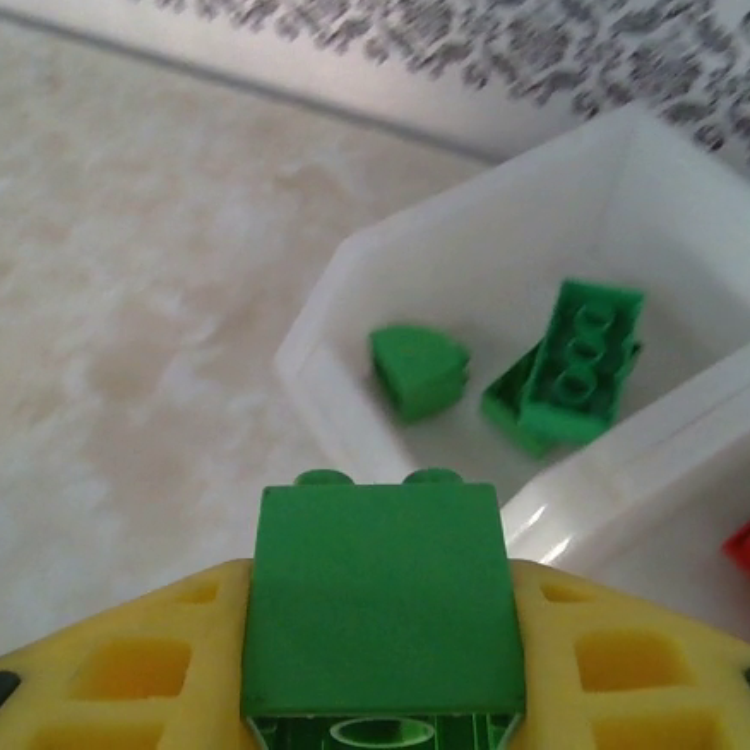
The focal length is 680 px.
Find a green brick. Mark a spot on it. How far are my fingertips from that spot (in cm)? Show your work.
Where the fingertips would meet: at (364, 600), depth: about 9.3 cm
Green brick: at (382, 605), depth: about 7.7 cm
Ahead = object depth - fingertip depth = 7.7 - 9.3 = -1.6 cm
Right of the fingertips: about 0.2 cm
Down from the fingertips: about -0.6 cm
Straight-line distance = sqrt(ahead^2 + right^2 + down^2) = sqrt((-1.6)^2 + 0.2^2 + (-0.6)^2) = 1.7 cm
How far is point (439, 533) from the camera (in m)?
0.084
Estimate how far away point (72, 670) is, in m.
0.063
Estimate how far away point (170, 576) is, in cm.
26.5
